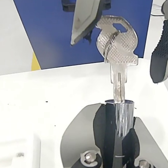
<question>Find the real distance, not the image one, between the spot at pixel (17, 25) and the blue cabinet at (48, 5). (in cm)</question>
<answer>175.2</answer>
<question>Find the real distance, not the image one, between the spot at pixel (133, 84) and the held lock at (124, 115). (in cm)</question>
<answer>46.1</answer>
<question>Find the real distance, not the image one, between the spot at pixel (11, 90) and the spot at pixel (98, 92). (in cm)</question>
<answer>26.7</answer>
